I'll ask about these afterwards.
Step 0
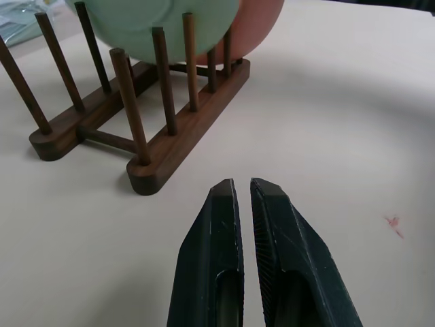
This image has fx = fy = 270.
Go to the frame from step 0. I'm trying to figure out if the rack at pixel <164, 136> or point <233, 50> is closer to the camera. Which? The rack at pixel <164, 136>.
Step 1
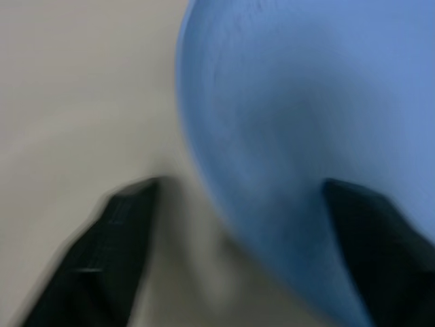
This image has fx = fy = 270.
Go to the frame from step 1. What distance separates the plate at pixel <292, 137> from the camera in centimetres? ~10.7 centimeters.
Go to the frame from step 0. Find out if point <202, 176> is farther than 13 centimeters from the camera Yes.
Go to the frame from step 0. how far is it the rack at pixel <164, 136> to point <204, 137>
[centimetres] ~4.2 centimeters.
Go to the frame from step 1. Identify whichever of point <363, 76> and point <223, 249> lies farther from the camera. Point <363, 76>.
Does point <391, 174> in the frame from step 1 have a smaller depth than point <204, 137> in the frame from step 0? Yes.
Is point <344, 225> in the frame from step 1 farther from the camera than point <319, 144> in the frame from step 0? No.
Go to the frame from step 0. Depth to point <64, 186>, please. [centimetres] ~19.9 centimeters.
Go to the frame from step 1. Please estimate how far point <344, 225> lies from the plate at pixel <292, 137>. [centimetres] ~3.9 centimeters.
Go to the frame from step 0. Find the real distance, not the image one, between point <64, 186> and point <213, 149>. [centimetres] ~11.8 centimeters.
